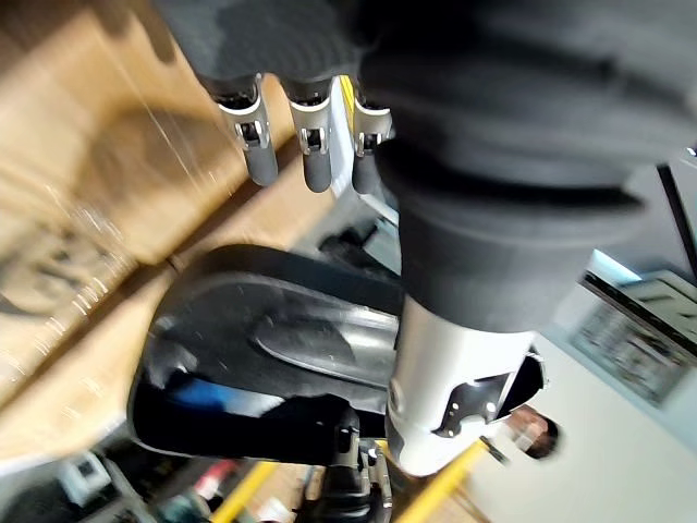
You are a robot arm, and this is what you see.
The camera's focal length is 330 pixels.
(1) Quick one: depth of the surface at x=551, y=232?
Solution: Looks like 0.06 meters.
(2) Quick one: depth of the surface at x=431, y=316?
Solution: Looks like 0.11 meters.
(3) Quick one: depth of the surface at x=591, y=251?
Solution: Looks like 0.08 meters.
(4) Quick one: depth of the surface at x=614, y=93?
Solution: Looks like 0.05 meters.
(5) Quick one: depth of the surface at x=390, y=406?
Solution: Looks like 0.16 meters.
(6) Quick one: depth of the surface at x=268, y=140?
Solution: Looks like 0.14 meters.
